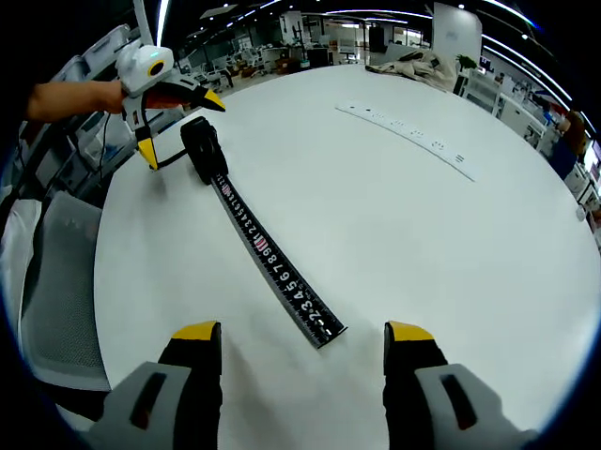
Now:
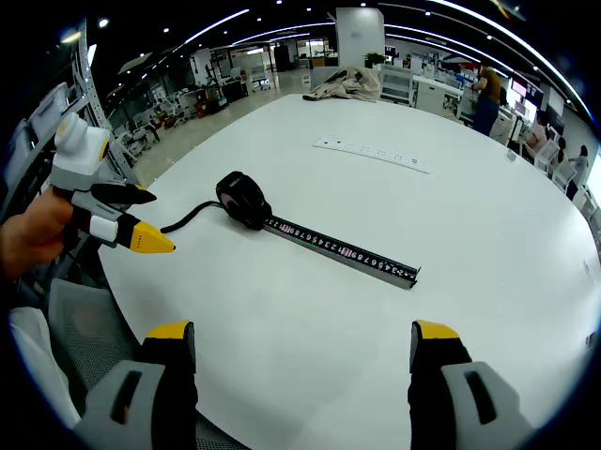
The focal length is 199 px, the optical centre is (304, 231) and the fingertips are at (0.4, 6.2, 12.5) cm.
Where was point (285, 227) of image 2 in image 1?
[226, 188]
